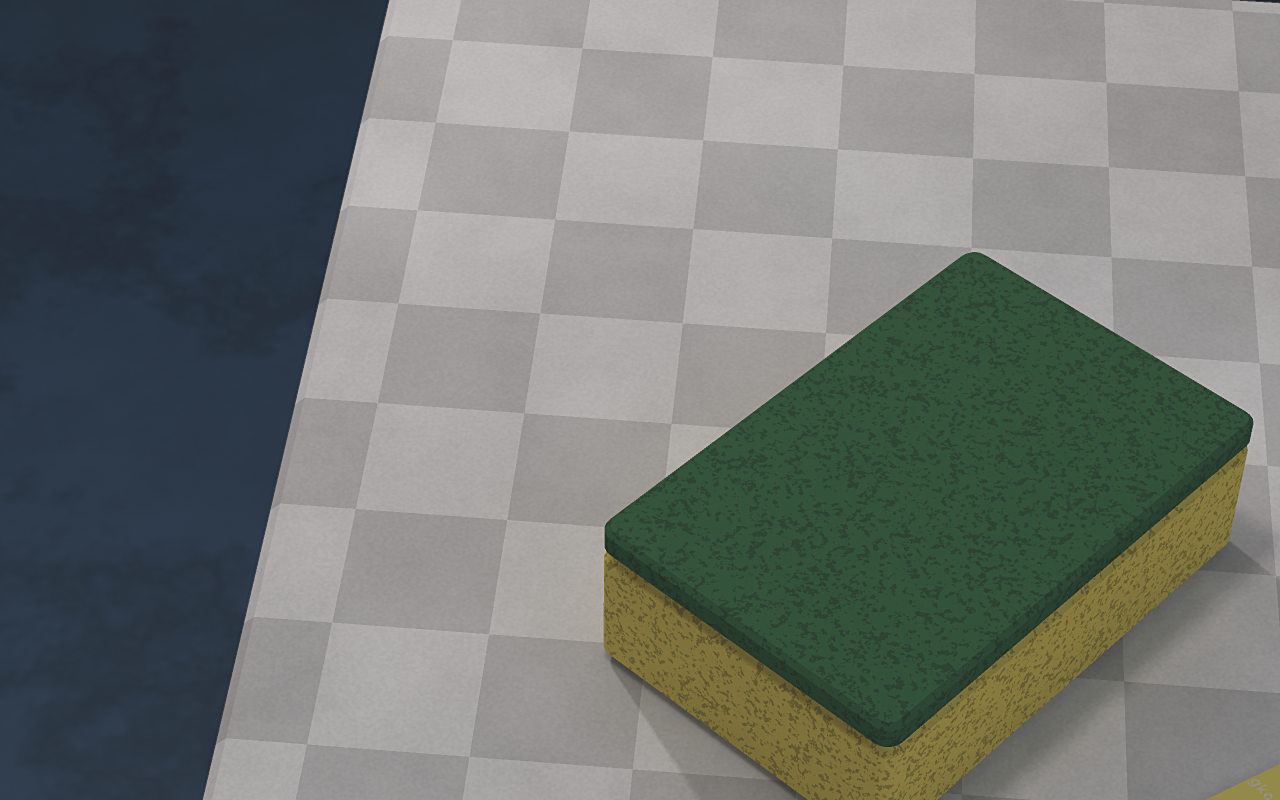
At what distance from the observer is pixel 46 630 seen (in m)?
1.41

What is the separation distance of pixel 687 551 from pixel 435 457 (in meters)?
0.08

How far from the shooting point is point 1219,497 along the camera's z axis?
577 mm

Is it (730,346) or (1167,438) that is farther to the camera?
(730,346)

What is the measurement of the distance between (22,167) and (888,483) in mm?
1137

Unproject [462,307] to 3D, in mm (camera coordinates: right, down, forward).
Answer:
(-35, -18, 638)

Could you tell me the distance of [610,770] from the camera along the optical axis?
554mm

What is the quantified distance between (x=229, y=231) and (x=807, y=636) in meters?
1.10

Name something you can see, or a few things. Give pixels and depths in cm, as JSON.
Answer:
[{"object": "sponge", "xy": [922, 537], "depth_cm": 55.0}]

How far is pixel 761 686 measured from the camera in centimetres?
53.9

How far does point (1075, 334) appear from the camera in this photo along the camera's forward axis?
1.925 feet

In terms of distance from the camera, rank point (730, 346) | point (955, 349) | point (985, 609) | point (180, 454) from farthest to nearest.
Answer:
point (180, 454)
point (730, 346)
point (955, 349)
point (985, 609)

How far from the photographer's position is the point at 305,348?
1537 mm

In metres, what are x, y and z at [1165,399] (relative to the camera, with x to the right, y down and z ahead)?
(0.094, 0.000, 0.575)

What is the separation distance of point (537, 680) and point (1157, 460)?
0.382ft

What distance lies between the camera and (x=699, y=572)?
21.38 inches

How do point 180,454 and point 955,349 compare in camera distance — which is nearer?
point 955,349

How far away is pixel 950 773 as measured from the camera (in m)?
0.55
